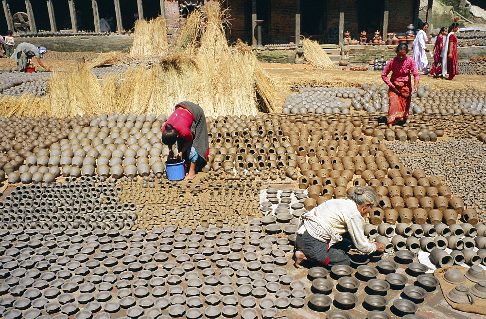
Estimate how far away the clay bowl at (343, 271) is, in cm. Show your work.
Opposite edges: (331, 271), (352, 269)
True span: about 22.1 cm
Span in the image = sqrt((352 - 331)^2 + (271 - 269)^2) = 21 px
Focal length: about 400 px
Depth = focal length * true span / span in the image = 400 * 22.1 / 21 = 421.0 cm
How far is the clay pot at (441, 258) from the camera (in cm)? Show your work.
Opposite edges: (432, 250), (452, 265)
True span: about 27.4 cm
Span in the image = sqrt((452 - 432)^2 + (265 - 250)^2) = 25 px
Depth = focal length * true span / span in the image = 400 * 27.4 / 25 = 438.4 cm
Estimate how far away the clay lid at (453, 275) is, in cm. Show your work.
Opposite edges: (443, 277), (465, 277)
True span: about 22.0 cm
Span in the image = 465 - 443 = 22 px
Depth = focal length * true span / span in the image = 400 * 22.0 / 22 = 400.0 cm
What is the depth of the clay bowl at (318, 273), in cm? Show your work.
Opposite edges: (307, 274), (328, 271)
True span: about 21.6 cm
Span in the image = sqrt((328 - 307)^2 + (274 - 271)^2) = 21 px
Depth = focal length * true span / span in the image = 400 * 21.6 / 21 = 411.4 cm
